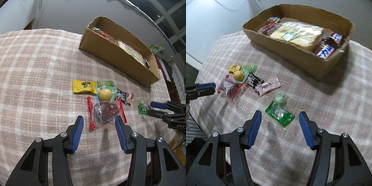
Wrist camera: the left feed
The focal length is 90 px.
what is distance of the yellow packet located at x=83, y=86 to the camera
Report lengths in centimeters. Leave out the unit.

16.4

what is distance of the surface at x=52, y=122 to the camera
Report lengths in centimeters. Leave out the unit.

12.6

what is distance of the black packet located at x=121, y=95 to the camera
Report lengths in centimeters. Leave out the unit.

19.3

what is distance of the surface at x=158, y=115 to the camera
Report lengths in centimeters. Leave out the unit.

15.7

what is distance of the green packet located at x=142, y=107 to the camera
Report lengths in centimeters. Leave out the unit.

21.7

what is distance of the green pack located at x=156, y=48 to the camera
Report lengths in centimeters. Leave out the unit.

64.2

